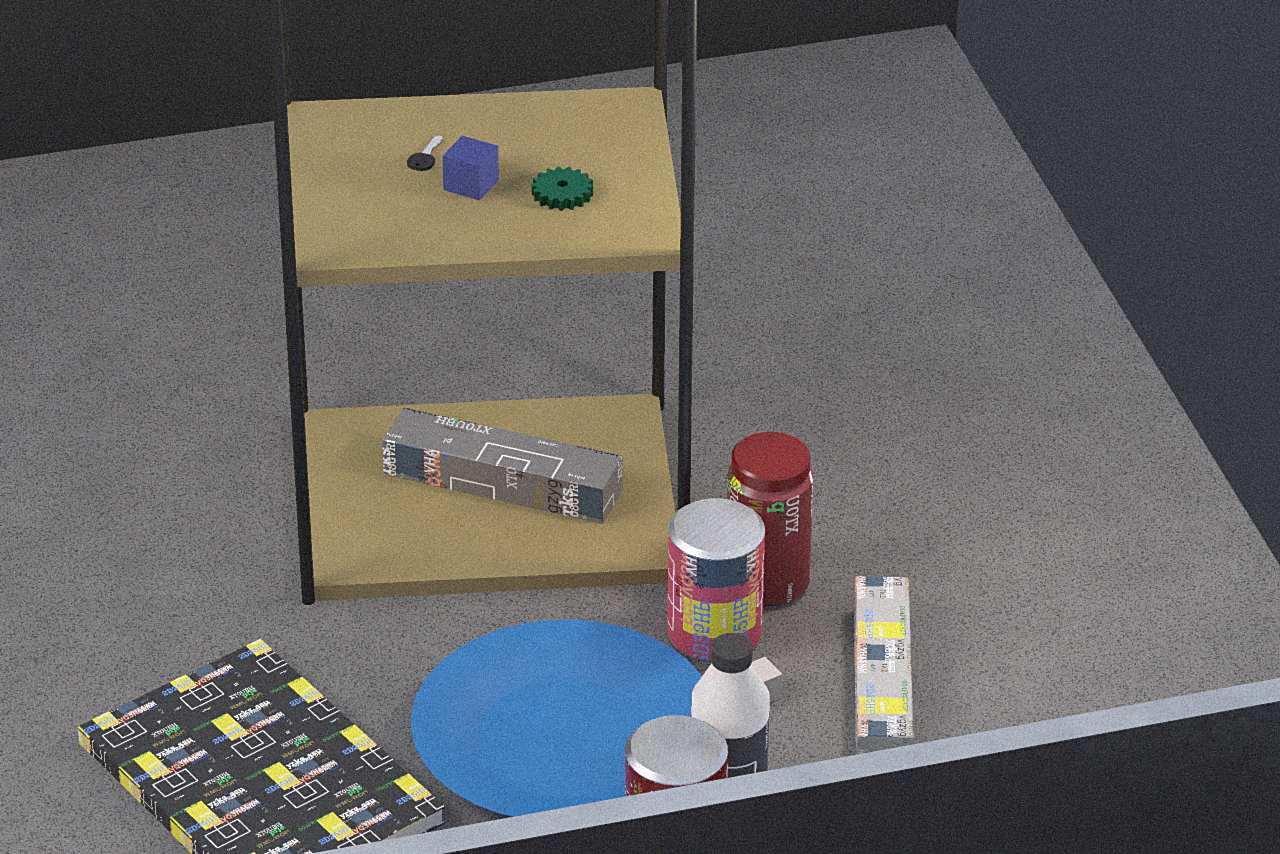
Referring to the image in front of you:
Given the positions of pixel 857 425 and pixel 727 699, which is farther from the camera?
pixel 857 425

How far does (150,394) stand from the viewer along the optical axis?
3554mm

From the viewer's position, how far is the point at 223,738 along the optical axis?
318.5cm

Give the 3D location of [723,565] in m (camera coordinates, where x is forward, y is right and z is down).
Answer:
(3.219, 0.064, 0.105)

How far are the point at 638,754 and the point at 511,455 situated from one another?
44.1 cm

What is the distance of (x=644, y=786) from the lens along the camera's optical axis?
3.026 m

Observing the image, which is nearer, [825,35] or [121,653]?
[121,653]

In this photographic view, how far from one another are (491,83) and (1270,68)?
1.765 m

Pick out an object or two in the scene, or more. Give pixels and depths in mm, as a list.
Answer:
- box [503,465]: 3395 mm
- book [256,763]: 3163 mm

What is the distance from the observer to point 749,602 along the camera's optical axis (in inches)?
128.13

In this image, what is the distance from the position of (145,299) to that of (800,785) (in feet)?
4.242

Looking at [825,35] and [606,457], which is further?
[825,35]

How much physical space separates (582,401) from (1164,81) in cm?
203.7

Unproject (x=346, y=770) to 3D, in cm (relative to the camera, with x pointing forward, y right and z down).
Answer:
(315.7, -21.9, 25.6)

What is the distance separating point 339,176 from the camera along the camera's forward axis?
3.246 meters

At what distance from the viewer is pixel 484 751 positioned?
3.194 meters

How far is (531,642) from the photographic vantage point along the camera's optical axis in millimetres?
3274

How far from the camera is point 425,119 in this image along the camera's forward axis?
10.858 feet
